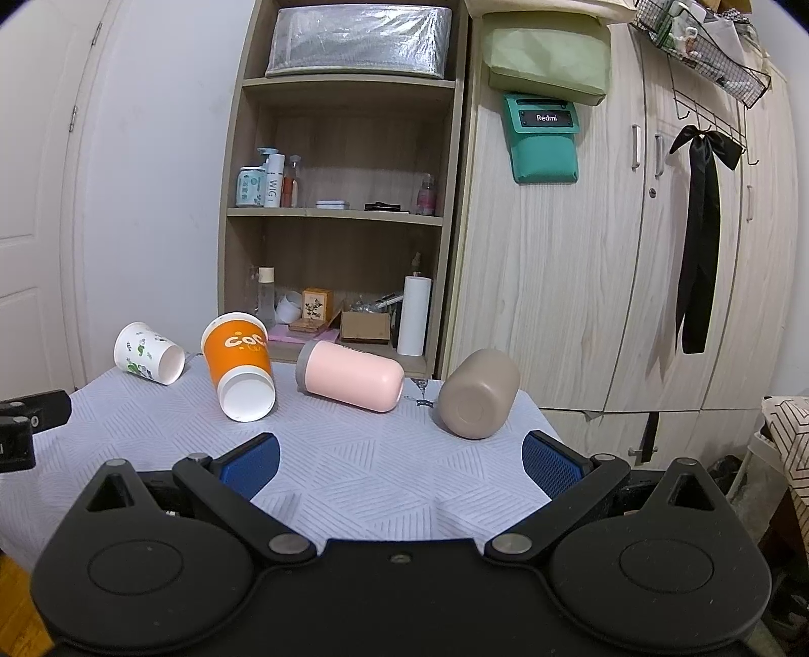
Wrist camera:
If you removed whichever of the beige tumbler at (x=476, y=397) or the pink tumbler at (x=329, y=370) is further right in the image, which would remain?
The pink tumbler.
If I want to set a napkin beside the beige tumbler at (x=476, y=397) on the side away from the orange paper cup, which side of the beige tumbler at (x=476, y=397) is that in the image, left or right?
Right.
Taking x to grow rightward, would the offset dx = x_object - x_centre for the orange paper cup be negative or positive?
Negative.
